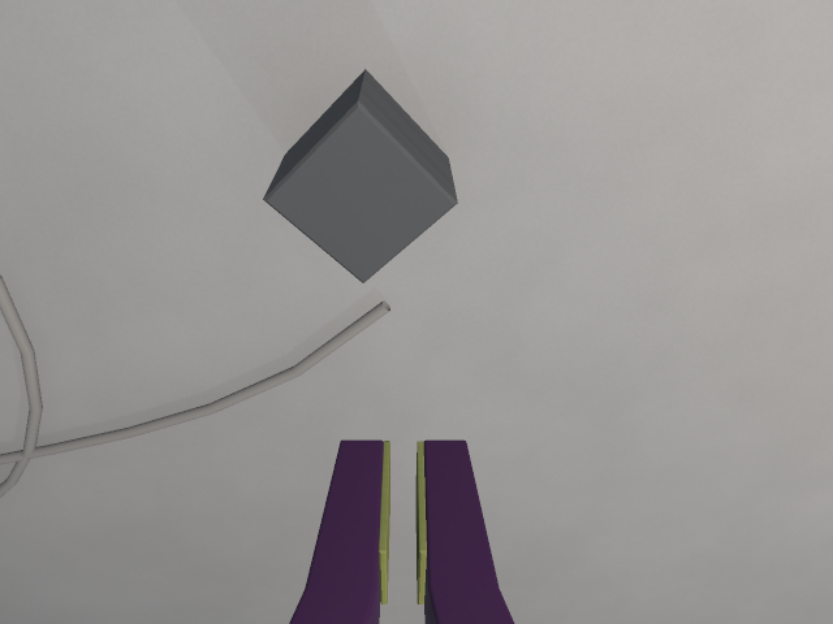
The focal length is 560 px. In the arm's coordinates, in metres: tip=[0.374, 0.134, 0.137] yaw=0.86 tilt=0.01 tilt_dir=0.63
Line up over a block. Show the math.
Block: at (363, 180)
Spot straight below the gripper: (402, 267)
Gap right in the image ~ -0.007 m
Gap up in the image ~ 0.035 m
Image right, in the arm's axes = (cos(yaw), sin(yaw)) = (cos(0.86), sin(0.86)) = (0.652, 0.758)
Image up, in the arm's axes = (-sin(yaw), cos(yaw)) = (-0.758, 0.652)
Move = gap right * image right + gap up * image up = -0.007 * (0.652, 0.758) + 0.035 * (-0.758, 0.652) = (-0.031, 0.018) m
Target = tip + move = (0.374, 0.134) + (-0.031, 0.018) = (0.343, 0.152) m
Distance to move = sqrt((-0.031)**2 + 0.018**2) = 0.036 m
Lined up before the move (within 0.02 m)? 0.036 >= 0.02, so no
